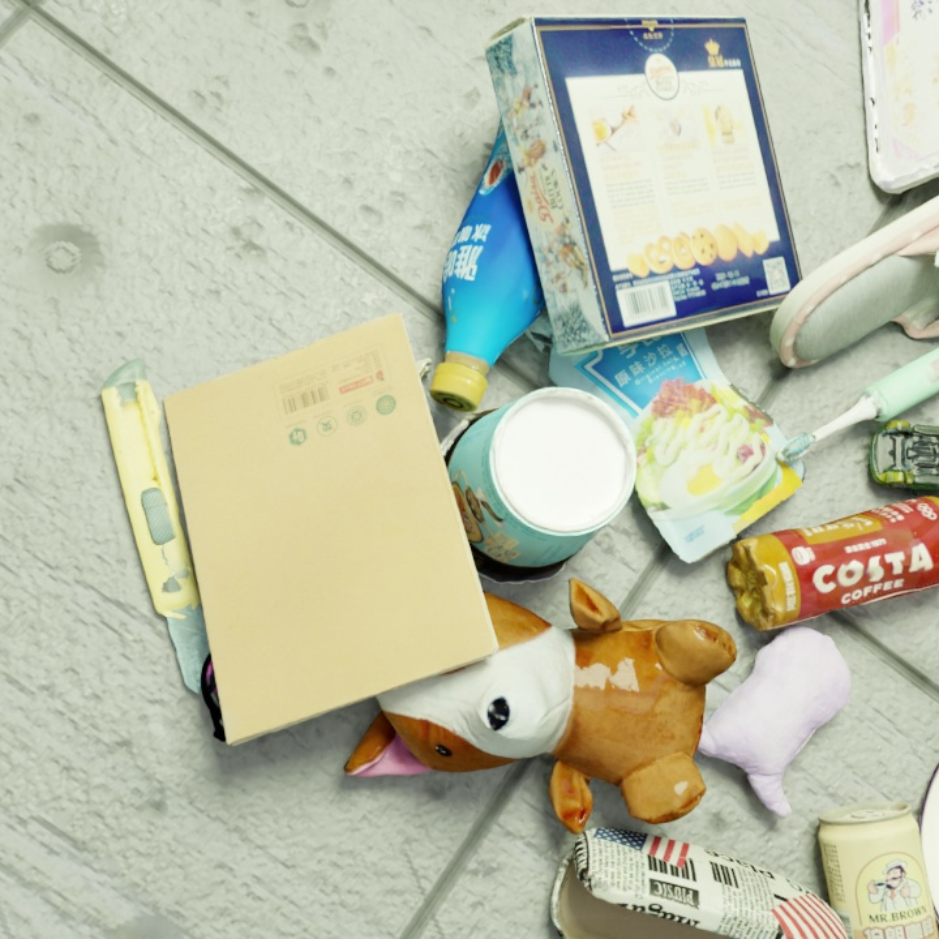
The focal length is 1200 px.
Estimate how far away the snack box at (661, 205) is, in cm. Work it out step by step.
Edges: (604, 17), (674, 331)
Physical span ≈ 19.0 cm
Apparent span = √((674 − 604)² + (331 − 17)²) = 322 px
Depth = focal length × physical span / apparent span = 1200 × 19.0 / 322 = 70.8 cm
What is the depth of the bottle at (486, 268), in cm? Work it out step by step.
Edges: (501, 126), (468, 411)
Physical span ≈ 17.1 cm
Apparent span = √((501 − 468)² + (411 − 126)²) = 287 px
Depth = focal length × physical span / apparent span = 1200 × 17.1 / 287 = 71.5 cm
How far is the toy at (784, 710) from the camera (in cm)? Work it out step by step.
Edges: (832, 639), (734, 765)
Physical span ≈ 9.6 cm
Apparent span = √((832 − 734)² + (765 − 639)²) = 160 px
Depth = focal length × physical span / apparent span = 1200 × 9.6 / 160 = 72.0 cm
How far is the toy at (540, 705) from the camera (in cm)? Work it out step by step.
Edges: (377, 697), (704, 781)
Physical span ≈ 18.4 cm
Apparent span = √((704 − 377)² + (781 − 697)²) = 338 px
Depth = focal length × physical span / apparent span = 1200 × 18.4 / 338 = 65.3 cm
